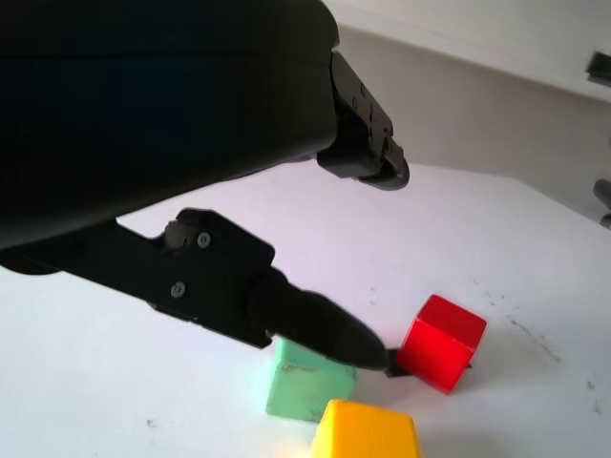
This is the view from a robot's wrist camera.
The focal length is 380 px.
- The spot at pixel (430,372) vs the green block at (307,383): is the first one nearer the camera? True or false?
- false
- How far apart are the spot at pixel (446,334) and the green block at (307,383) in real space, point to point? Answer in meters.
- roughly 0.113 meters
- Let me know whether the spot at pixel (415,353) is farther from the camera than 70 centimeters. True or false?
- false
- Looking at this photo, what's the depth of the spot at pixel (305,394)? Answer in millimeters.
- roughly 246 millimeters
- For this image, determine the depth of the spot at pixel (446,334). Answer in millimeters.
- roughly 281 millimeters
